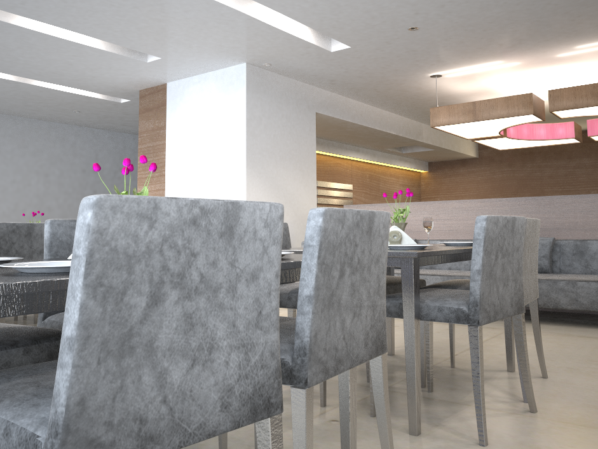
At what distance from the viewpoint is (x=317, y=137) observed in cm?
863

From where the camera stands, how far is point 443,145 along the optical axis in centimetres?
990

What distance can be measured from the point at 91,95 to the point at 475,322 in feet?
21.5

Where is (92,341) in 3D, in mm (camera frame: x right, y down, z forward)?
(-276, 156, 772)

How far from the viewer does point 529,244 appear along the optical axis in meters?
2.52

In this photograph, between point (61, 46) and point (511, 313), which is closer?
point (511, 313)

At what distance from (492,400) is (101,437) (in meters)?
1.99

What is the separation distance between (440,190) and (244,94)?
6.98 metres

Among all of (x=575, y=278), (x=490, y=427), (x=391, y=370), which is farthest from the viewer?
(x=575, y=278)

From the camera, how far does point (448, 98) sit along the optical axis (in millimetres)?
7528

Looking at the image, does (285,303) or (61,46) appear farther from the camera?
(61,46)

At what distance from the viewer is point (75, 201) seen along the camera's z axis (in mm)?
9209

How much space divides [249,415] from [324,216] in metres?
0.44

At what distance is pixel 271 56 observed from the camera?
5633mm

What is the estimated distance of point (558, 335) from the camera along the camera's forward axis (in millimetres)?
3851

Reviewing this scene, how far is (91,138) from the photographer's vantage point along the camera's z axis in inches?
371

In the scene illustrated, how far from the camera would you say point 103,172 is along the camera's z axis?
9623 mm

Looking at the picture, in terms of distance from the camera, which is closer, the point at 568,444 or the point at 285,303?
the point at 568,444

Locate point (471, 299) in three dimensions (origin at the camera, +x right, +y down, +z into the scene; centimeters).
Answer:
(60, 26, 198)

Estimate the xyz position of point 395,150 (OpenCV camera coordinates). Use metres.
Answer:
(1.79, -1.37, 10.31)

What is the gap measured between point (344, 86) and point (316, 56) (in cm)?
125

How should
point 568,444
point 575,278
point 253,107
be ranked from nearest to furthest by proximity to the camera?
point 568,444, point 575,278, point 253,107

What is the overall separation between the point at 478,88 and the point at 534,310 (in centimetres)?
486
